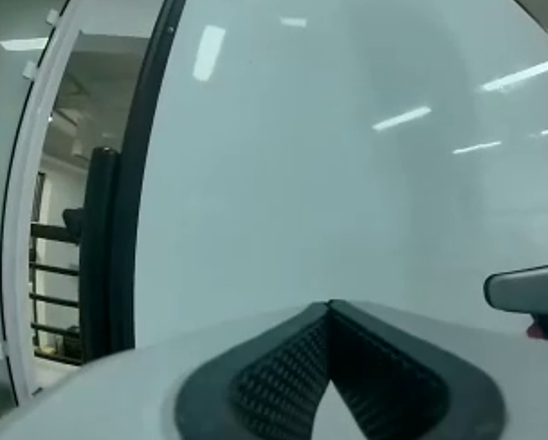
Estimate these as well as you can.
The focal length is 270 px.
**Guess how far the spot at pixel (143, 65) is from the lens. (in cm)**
Roughly 19.9 centimeters.

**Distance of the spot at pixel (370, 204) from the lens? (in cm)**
Roughly 25.7 centimeters.

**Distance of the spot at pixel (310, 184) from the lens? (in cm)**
Roughly 24.0 centimeters.

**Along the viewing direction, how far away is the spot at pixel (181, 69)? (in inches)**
Roughly 8.2 inches.

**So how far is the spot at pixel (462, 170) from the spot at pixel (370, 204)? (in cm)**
Roughly 15.8 centimeters.

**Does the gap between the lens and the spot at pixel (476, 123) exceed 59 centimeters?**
Nope.

